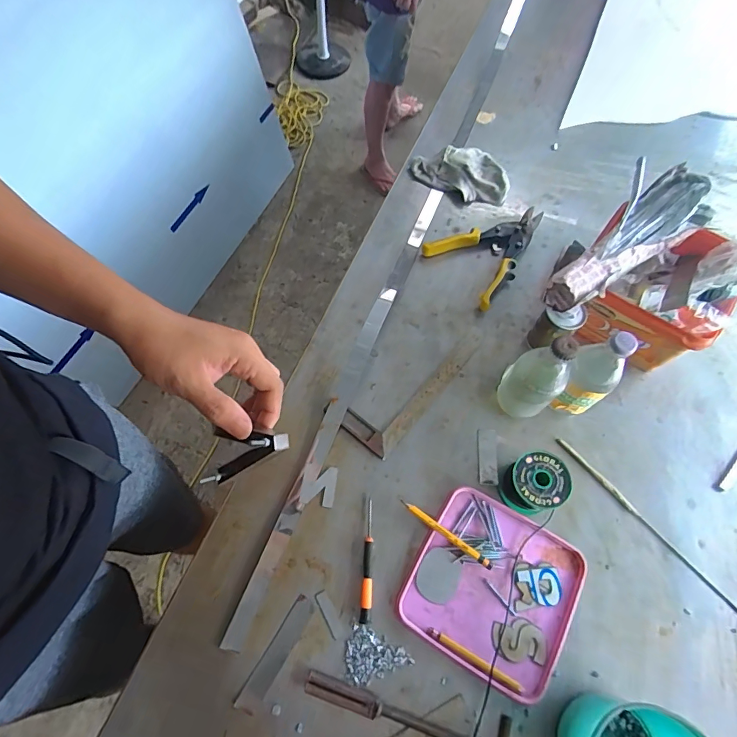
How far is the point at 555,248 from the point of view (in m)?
0.748

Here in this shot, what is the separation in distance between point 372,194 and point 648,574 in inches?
64.20

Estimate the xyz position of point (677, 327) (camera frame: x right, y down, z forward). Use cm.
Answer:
(39.4, -5.2, 54.3)

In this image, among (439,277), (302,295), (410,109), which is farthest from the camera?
(410,109)

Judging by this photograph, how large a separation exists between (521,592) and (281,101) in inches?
87.20

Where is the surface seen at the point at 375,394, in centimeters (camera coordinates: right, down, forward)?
(1.0, 3.9, 63.3)

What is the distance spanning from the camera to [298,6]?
214.4cm

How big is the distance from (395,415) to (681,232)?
0.460 m

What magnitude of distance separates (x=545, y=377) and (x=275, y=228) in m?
1.503

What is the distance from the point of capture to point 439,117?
91.0 cm

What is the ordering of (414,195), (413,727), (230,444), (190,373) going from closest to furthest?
(190,373) < (413,727) < (414,195) < (230,444)

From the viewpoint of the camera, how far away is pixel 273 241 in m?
1.742

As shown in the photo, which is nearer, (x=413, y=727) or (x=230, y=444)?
(x=413, y=727)

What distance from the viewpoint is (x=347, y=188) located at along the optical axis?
1842 millimetres

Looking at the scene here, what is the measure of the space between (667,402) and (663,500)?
5.63 inches

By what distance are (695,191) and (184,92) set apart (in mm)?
1798

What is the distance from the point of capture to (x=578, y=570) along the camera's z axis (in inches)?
21.00

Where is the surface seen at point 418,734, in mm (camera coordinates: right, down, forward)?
(54, 398, 465)

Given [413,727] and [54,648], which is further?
[54,648]

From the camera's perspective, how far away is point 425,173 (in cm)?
80.5

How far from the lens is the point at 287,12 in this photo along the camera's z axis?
220.3 cm

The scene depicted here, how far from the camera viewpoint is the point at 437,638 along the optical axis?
0.500 metres

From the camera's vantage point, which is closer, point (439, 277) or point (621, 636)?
point (621, 636)
